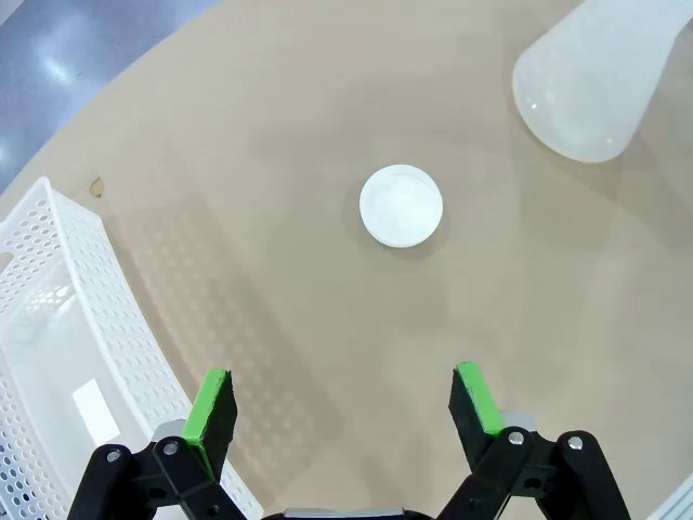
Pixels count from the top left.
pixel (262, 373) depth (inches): 10
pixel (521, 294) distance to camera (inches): 9
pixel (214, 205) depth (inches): 11
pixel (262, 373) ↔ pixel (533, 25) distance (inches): 14
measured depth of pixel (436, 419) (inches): 9
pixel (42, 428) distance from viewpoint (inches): 10
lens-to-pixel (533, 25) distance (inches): 10
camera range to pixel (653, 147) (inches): 9
